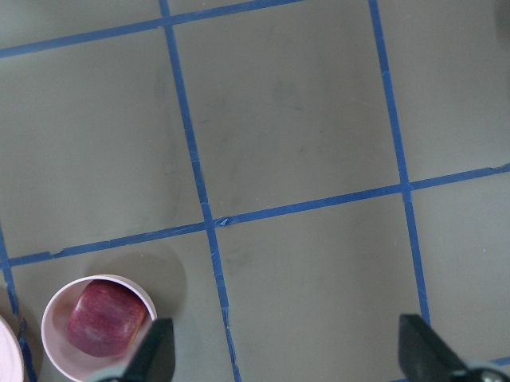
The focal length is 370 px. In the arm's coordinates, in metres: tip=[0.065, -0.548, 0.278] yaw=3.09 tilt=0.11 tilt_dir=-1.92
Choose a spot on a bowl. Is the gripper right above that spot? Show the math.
Bowl: at (75, 364)
Going straight down, the gripper lands at: (261, 241)
Offset right in the image ≈ -0.206 m
Offset up in the image ≈ -0.124 m
Image right, in the arm's axes = (cos(yaw), sin(yaw)) = (cos(3.09), sin(3.09)) = (-0.999, 0.052)
Image up, in the arm's axes = (-sin(yaw), cos(yaw)) = (-0.052, -0.999)
Move = offset right × image right + offset up × image up = -0.206 × (-0.999, 0.052) + (-0.124) × (-0.052, -0.999) = (0.212, 0.113) m
New position = tip + move = (0.065, -0.548) + (0.212, 0.113) = (0.277, -0.435) m
Length of the move = √(0.212² + 0.113²) = 0.240 m
Lined up (within 0.02 m)? 0.240 ≥ 0.02, so no
